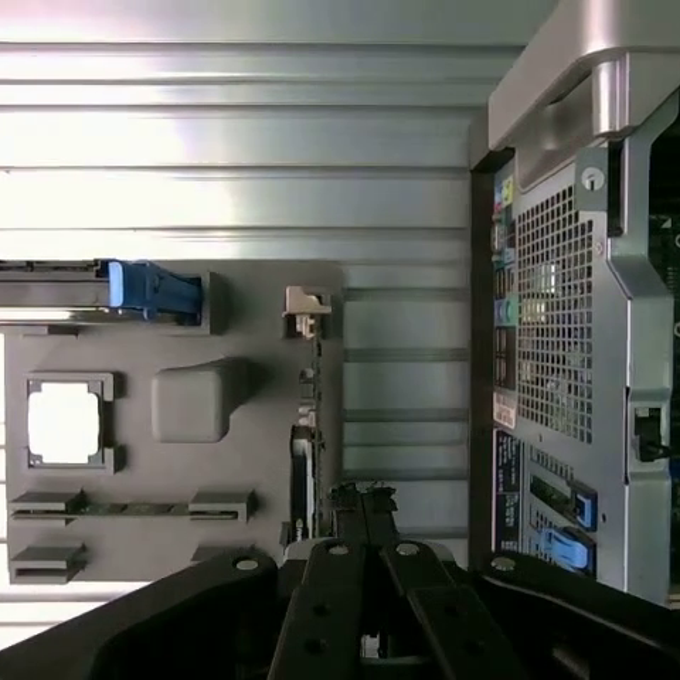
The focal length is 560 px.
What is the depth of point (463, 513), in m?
0.370
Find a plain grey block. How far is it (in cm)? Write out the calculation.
Position in the image: (194, 397)
Edges: (200, 364), (200, 442)
Apparent span = 442 - 364 = 78 px
True span ≈ 3.1 cm
Distance from the camera = focal length × true span / apparent span = 560 × 3.1 / 78 = 22.3 cm
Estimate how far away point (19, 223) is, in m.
0.362
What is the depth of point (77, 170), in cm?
36.2
